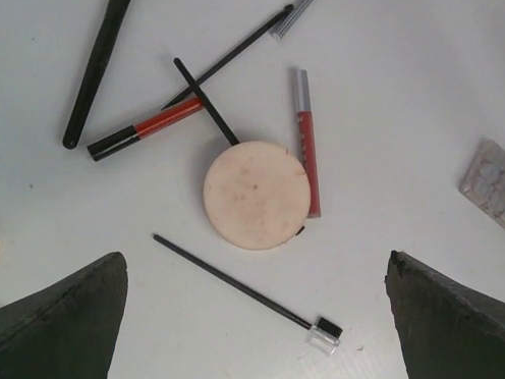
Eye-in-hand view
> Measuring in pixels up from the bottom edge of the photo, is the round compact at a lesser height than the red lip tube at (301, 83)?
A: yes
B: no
A
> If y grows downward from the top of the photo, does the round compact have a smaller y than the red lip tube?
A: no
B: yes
A
